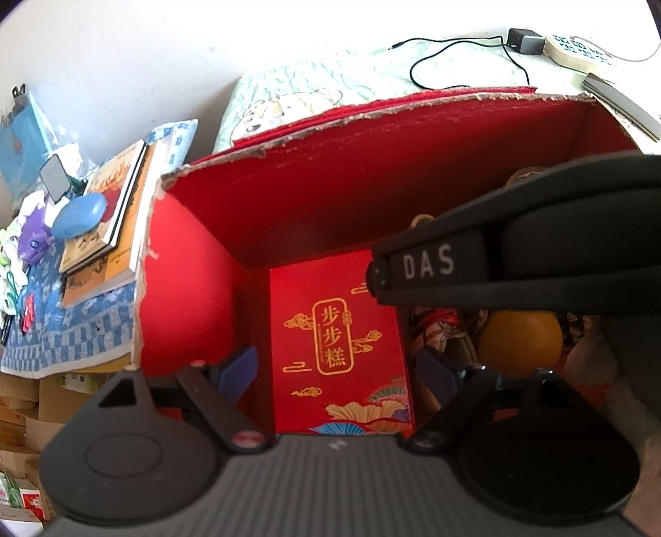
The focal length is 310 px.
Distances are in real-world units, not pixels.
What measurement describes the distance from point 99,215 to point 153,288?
1.019ft

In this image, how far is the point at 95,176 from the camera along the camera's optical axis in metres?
0.392

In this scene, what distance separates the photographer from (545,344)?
0.153 metres

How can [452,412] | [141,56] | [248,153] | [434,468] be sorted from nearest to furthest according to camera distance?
[434,468] → [452,412] → [248,153] → [141,56]

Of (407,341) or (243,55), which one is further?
(243,55)

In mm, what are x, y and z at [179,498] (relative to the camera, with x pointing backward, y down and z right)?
(-37, 39, -28)

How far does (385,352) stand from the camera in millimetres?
175

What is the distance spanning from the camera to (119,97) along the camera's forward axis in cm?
41.1

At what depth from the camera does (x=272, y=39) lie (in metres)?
0.400

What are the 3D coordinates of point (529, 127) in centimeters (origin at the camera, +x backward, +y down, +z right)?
(-16.0, -9.6, 12.5)

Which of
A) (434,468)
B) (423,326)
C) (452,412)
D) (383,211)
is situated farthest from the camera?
(383,211)

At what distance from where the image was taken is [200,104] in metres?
0.485

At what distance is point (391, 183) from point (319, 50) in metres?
0.405

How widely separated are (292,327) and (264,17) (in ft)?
1.596

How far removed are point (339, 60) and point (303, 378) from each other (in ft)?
1.538

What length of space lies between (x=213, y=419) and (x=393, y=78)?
44.2 centimetres

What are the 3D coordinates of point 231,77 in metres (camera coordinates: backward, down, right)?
(-0.451, -0.354, -0.199)

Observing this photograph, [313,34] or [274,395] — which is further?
[313,34]

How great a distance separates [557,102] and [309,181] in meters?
0.173

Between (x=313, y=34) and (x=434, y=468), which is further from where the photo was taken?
(x=313, y=34)

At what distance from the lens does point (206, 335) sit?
0.174 m

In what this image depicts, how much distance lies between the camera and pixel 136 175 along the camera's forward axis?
369 mm

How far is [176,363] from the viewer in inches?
5.38
